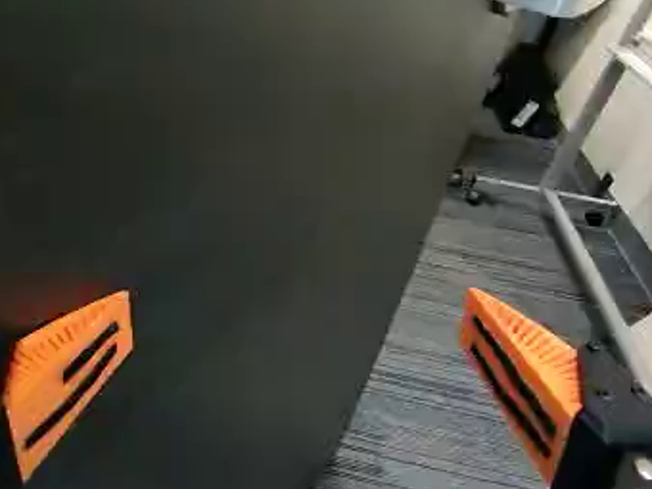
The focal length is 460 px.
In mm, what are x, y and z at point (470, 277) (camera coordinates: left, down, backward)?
(-460, 98, -1538)

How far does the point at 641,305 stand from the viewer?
1557 mm

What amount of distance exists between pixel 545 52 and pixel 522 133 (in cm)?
63.6

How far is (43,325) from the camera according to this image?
5.67 inches

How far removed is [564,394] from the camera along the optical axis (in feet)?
0.433

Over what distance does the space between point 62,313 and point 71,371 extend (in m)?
0.020

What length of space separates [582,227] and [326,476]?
1.411m

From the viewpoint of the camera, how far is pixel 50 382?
0.134 m

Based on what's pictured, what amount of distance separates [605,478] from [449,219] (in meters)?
1.687

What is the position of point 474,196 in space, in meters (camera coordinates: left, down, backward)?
(-0.575, -0.196, -1.837)

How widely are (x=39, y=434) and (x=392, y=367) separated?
116.0cm

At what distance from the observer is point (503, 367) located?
0.158 m

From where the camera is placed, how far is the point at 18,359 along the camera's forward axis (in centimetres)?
12.7

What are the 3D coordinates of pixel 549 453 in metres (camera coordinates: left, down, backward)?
(-0.060, 0.056, -0.134)

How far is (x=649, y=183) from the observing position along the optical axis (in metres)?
1.692

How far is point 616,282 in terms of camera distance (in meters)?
1.628

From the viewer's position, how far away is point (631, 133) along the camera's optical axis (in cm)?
181.7
